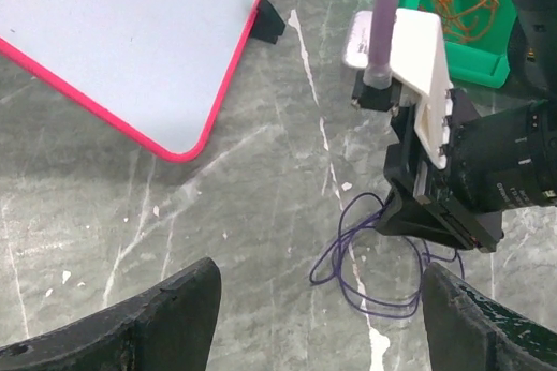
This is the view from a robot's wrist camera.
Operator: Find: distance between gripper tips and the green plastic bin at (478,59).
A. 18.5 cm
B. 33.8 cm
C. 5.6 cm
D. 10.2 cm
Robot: B. 33.8 cm
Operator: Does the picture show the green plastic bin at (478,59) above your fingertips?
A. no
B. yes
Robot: B. yes
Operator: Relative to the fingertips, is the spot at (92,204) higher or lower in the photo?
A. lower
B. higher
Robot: B. higher
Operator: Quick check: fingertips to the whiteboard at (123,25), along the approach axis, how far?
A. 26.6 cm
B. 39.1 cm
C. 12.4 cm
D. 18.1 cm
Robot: D. 18.1 cm
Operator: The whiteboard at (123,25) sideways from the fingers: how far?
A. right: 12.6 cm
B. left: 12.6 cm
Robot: B. left: 12.6 cm
